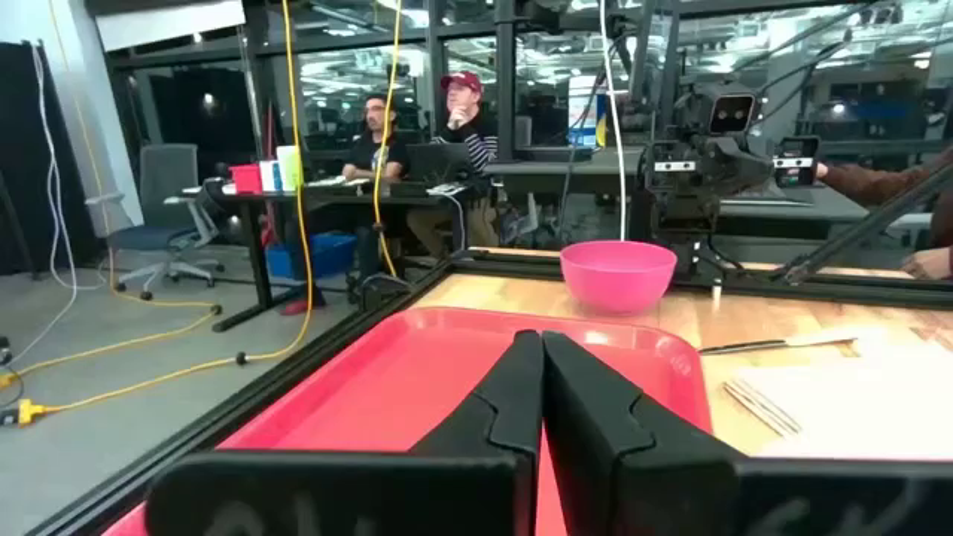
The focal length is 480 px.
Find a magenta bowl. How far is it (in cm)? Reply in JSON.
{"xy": [617, 273], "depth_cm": 58.4}
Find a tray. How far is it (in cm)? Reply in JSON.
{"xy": [375, 399], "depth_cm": 46.5}
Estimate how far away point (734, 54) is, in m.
3.125
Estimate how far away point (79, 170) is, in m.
3.935
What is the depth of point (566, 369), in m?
0.084
